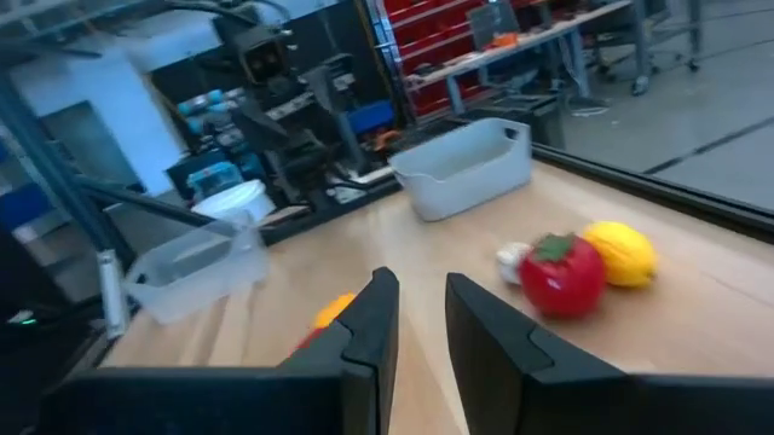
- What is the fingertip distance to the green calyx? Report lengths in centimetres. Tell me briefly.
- Around 24.3 centimetres to the green calyx.
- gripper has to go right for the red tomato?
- Yep
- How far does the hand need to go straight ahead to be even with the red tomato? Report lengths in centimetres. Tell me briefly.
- Around 17.5 centimetres forward.
